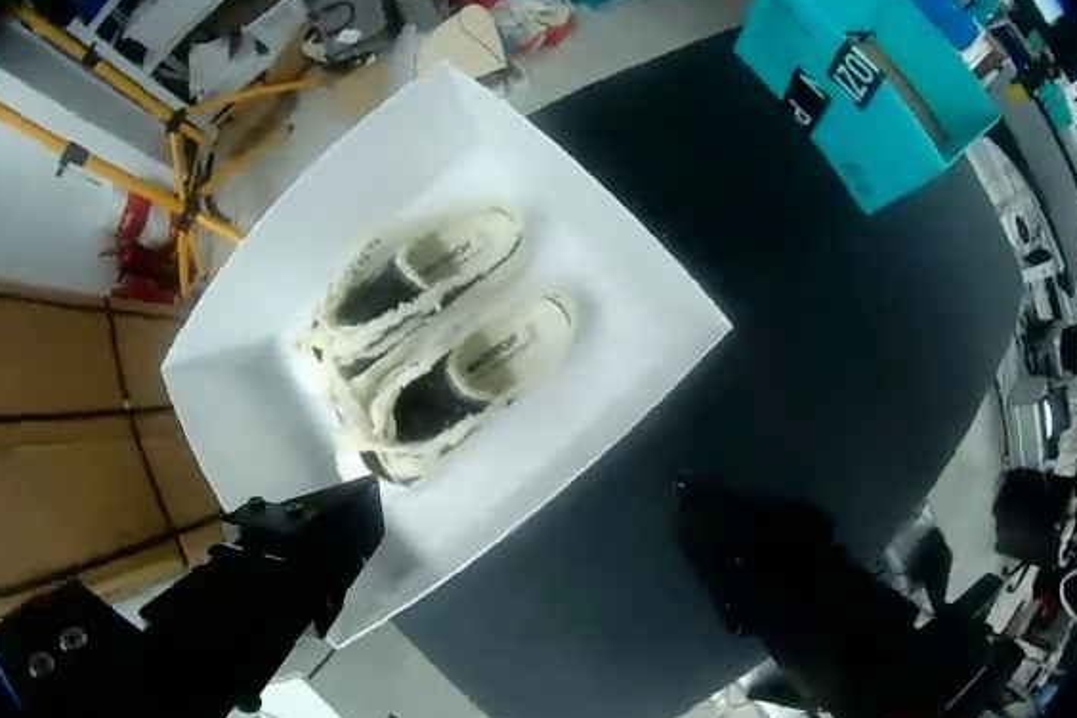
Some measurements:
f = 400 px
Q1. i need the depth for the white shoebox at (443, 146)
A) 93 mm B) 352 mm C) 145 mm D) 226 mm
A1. B

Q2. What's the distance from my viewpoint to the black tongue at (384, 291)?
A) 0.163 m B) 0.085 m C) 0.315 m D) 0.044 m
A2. C

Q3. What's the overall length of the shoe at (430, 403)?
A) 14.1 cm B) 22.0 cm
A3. B

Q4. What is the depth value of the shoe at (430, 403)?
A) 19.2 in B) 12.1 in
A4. B

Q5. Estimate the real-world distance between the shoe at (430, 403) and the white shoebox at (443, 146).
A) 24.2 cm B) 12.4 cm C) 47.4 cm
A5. A

